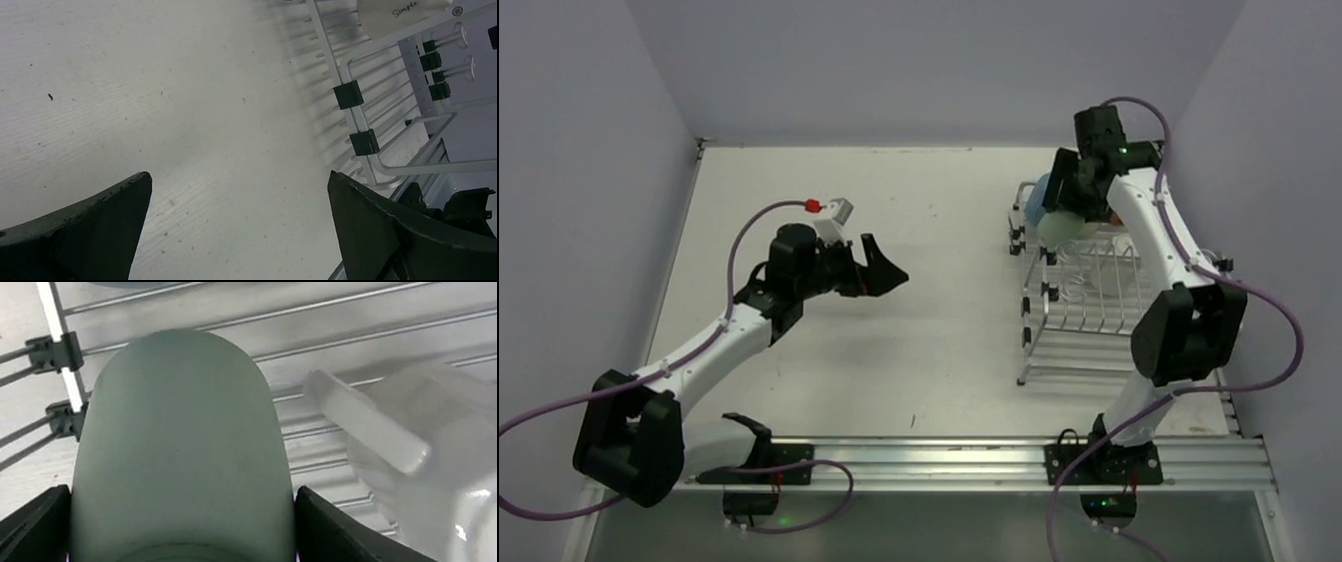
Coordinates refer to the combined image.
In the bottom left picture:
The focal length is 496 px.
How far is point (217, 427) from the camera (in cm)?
13.2
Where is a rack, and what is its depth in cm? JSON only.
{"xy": [476, 300], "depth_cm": 29.6}
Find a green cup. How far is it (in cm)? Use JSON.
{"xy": [181, 526], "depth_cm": 10.8}
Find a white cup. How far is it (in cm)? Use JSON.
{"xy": [476, 488], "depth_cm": 16.8}
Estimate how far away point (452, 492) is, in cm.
17.3
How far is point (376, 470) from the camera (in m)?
0.219
